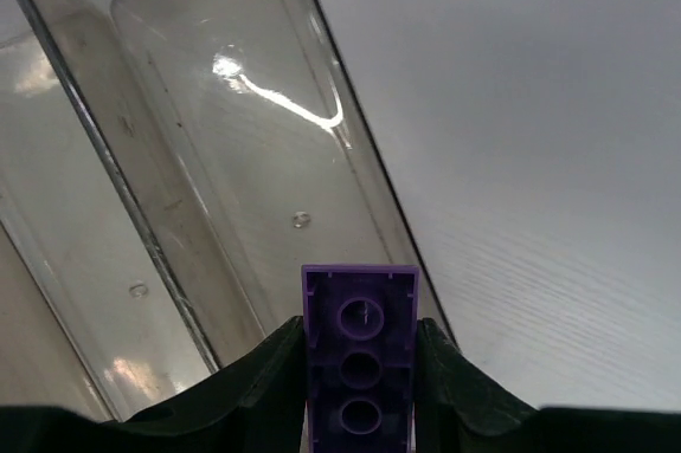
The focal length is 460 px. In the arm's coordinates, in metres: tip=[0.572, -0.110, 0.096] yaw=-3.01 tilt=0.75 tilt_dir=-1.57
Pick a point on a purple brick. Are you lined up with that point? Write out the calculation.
Purple brick: at (359, 306)
Where the gripper would land, going straight down: (356, 328)
Offset right in the image: about -0.001 m
Offset up in the image: about 0.010 m
Image right, in the arm's axes = (cos(yaw), sin(yaw)) = (cos(-3.01), sin(-3.01)) = (-0.991, -0.131)
Image up, in the arm's axes = (-sin(yaw), cos(yaw)) = (0.131, -0.991)
Move = offset right * image right + offset up * image up = -0.001 * (-0.991, -0.131) + 0.010 * (0.131, -0.991) = (0.002, -0.010) m
Goal = tip + move = (0.572, -0.110) + (0.002, -0.010) = (0.574, -0.120) m
Length of the move = sqrt(0.002^2 + (-0.010)^2) = 0.010 m
Lined up (within 0.02 m)? 0.010 < 0.02, so yes
